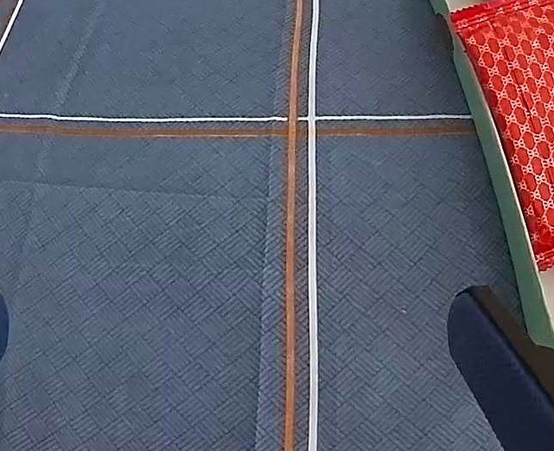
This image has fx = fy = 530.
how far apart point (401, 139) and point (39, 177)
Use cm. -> 18.8 cm.
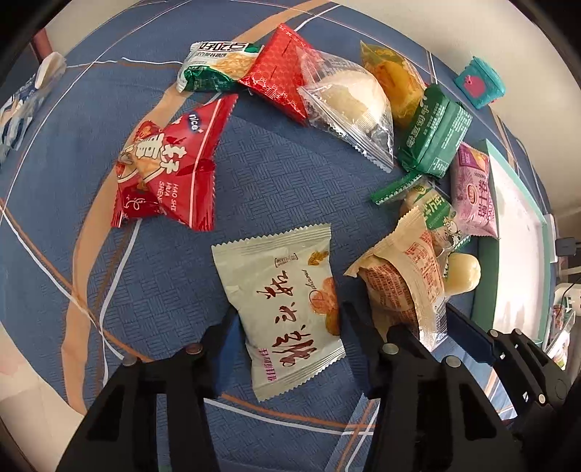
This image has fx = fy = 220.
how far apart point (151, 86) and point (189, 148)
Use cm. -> 12.7 cm.
